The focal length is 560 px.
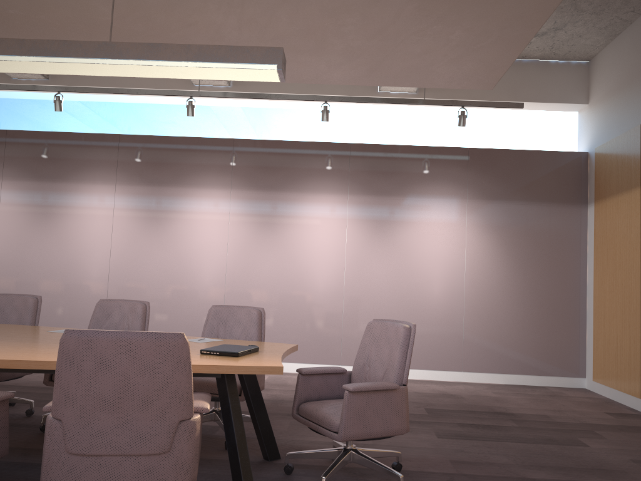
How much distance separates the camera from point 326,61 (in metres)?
4.83

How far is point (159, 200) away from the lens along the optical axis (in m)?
7.40

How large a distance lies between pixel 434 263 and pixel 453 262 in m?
0.24

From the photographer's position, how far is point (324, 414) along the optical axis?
318cm

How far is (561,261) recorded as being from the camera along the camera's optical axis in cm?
716

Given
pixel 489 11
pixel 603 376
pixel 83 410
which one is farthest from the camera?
pixel 603 376

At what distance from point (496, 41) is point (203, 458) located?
3.70 meters

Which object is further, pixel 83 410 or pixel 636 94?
pixel 636 94

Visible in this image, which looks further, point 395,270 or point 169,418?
point 395,270

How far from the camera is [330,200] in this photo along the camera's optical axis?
7.32 meters

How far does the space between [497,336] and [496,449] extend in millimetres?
3175

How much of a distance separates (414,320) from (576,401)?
205 centimetres

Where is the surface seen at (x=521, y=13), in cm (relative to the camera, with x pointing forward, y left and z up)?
(385, -140, 157)

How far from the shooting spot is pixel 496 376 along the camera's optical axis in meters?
7.08

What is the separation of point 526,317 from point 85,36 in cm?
588

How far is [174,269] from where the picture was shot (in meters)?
7.31

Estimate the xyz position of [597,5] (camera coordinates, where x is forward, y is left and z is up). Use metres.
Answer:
(5.94, -2.96, 2.51)

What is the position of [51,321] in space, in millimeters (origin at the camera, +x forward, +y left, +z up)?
(7317, 3552, -1068)

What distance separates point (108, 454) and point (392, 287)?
5389 millimetres

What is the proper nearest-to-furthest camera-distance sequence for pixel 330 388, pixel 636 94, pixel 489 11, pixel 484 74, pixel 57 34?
pixel 330 388 → pixel 489 11 → pixel 57 34 → pixel 484 74 → pixel 636 94

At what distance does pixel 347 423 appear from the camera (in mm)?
2996

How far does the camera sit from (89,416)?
83.2 inches
